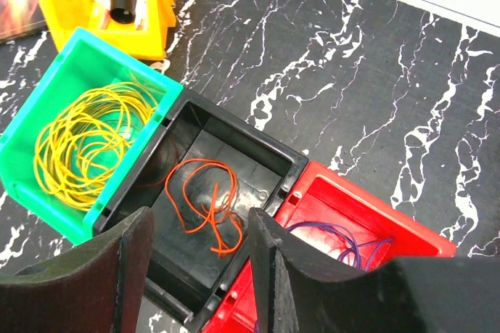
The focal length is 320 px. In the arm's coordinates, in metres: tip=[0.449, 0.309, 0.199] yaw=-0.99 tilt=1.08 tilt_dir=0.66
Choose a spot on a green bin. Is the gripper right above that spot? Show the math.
Green bin: pixel (16, 138)
Going straight down, the gripper lands at: (232, 228)
Gap right in the image ≈ -0.190 m
Gap up in the image ≈ 0.080 m
Image right, in the arm's axes = (cos(yaw), sin(yaw)) = (cos(-0.99), sin(-0.99)) = (0.549, -0.836)
Image up, in the arm's axes = (-sin(yaw), cos(yaw)) = (0.836, 0.549)
Move = gap right · image right + gap up · image up = -0.190 · (0.549, -0.836) + 0.080 · (0.836, 0.549) = (-0.037, 0.203) m
Target = tip + move = (0.449, 0.309) + (-0.037, 0.203) = (0.412, 0.512) m
Length of the move = √((-0.037)² + 0.203²) = 0.206 m
Lined up (within 0.02 m)? 0.206 ≥ 0.02, so no
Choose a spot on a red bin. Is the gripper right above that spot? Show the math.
Red bin: pixel (343, 195)
Going straight down, the gripper lands at: (232, 228)
Gap right in the image ≈ 0.093 m
Gap up in the image ≈ 0.021 m
Image right, in the arm's axes = (cos(yaw), sin(yaw)) = (cos(-0.99), sin(-0.99)) = (0.549, -0.836)
Image up, in the arm's axes = (-sin(yaw), cos(yaw)) = (0.836, 0.549)
Move = gap right · image right + gap up · image up = 0.093 · (0.549, -0.836) + 0.021 · (0.836, 0.549) = (0.069, -0.066) m
Target = tip + move = (0.449, 0.309) + (0.069, -0.066) = (0.518, 0.243) m
Length of the move = √(0.069² + (-0.066)²) = 0.095 m
Lined up (within 0.02 m)? 0.095 ≥ 0.02, so no
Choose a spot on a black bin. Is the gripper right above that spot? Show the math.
Black bin: pixel (269, 156)
Going straight down, the gripper lands at: (232, 228)
Gap right in the image ≈ 0.038 m
Gap up in the image ≈ 0.059 m
Image right, in the arm's axes = (cos(yaw), sin(yaw)) = (cos(-0.99), sin(-0.99)) = (0.549, -0.836)
Image up, in the arm's axes = (-sin(yaw), cos(yaw)) = (0.836, 0.549)
Move = gap right · image right + gap up · image up = 0.038 · (0.549, -0.836) + 0.059 · (0.836, 0.549) = (0.070, 0.001) m
Target = tip + move = (0.449, 0.309) + (0.070, 0.001) = (0.519, 0.310) m
Length of the move = √(0.070² + 0.001²) = 0.070 m
Lined up (within 0.02 m)? 0.070 ≥ 0.02, so no
